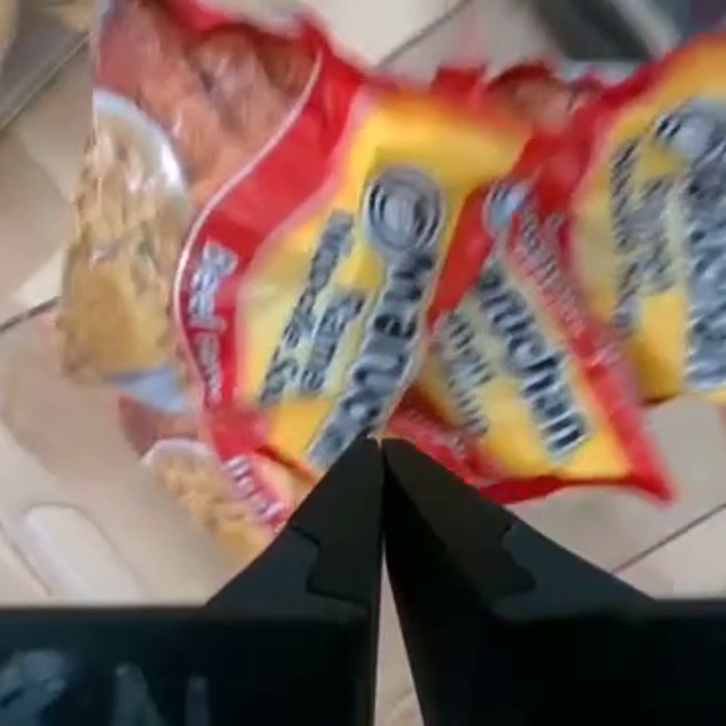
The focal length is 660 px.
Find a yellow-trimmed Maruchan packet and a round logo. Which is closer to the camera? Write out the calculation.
Yellow-trimmed Maruchan packet: at (670, 184), depth ~ 19.6 cm
Round logo: at (402, 192), depth ~ 14.6 cm
Comparison: 14.6 < 19.6
Closer: round logo
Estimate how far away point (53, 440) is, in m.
0.300
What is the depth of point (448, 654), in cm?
6.9
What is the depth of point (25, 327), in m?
0.295
